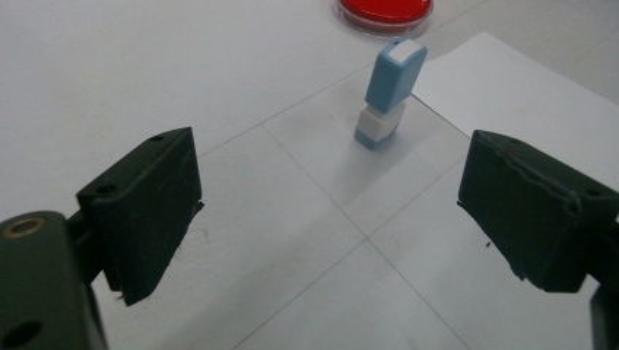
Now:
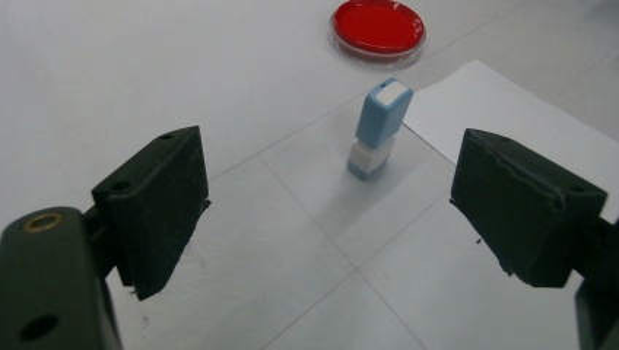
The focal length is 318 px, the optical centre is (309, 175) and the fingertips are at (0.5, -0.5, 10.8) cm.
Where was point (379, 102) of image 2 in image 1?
[393, 59]
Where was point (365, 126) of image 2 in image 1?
[376, 88]
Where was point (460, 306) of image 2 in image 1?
[475, 275]
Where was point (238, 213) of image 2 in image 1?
[242, 183]
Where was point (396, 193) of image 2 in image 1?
[406, 162]
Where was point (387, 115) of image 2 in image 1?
[400, 74]
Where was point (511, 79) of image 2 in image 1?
[522, 51]
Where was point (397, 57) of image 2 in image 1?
[405, 27]
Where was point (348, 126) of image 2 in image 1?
[354, 96]
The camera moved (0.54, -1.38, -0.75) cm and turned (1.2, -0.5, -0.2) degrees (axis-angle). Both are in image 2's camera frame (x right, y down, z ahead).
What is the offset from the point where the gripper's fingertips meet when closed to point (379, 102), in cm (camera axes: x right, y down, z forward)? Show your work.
In image 1: (393, 59)
Lens distortion: small
With the camera's turn undone = (393, 59) rotated by (-1.2, 0.5, 0.2) degrees = (396, 67)
Shift in y = 67 - 102 = -35 px
Pixels from centre = 67 - 175 = -108 px
Depth = (focal length * move down - pixels from centre * move ahead) / shift = (318 * (-1.38) - (-108) * (-0.75)) / (-35) = (-438.84 - 81) / (-35) = -519.84 / (-35) = 14.9 cm
Right of the camera = (x - centre x) * depth / focal length = (379 - 309) * 14.9 / 318 = 3.3 cm
Down from the camera = (y - centre y) * depth / focal length = (102 - 175) * 14.9 / 318 = -3.4 cm
From the fingertips = (right, down, depth) - fingertips = (3.3, -3.4, 14.9) - (0.5, -0.5, 10.8) = (2.8, -2.9, 4.1) cm
Between the fingers? no
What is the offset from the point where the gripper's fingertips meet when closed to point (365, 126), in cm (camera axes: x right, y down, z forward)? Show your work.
In image 1: (376, 88)
Lens distortion: small
With the camera's turn undone = (376, 88) rotated by (-1.2, 0.5, 0.2) degrees = (379, 95)
Shift in y = 95 - 126 = -31 px
Pixels from centre = 95 - 175 = -80 px
Depth = (focal length * move down - pixels from centre * move ahead) / shift = (318 * (-1.38) - (-80) * (-0.75)) / (-31) = (-438.84 - 60) / (-31) = -498.84 / (-31) = 16.1 cm
Right of the camera = (x - centre x) * depth / focal length = (365 - 309) * 16.1 / 318 = 2.8 cm
Down from the camera = (y - centre y) * depth / focal length = (126 - 175) * 16.1 / 318 = -2.5 cm
From the fingertips = (right, down, depth) - fingertips = (2.8, -2.5, 16.1) - (0.5, -0.5, 10.8) = (2.3, -2.0, 5.3) cm
Between the fingers? no
